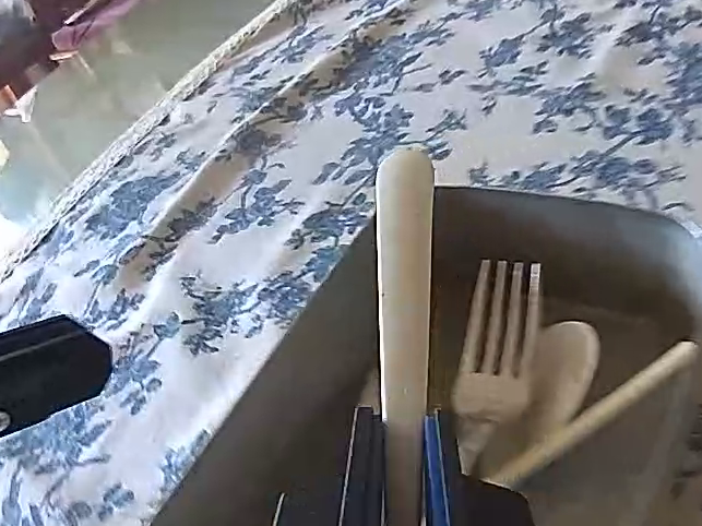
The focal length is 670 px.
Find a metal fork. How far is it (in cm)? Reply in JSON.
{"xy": [494, 390], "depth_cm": 21.8}
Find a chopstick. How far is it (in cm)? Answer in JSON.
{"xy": [681, 356], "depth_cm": 19.3}
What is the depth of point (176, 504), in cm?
17.9
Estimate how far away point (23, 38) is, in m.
1.54
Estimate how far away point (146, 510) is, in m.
0.24
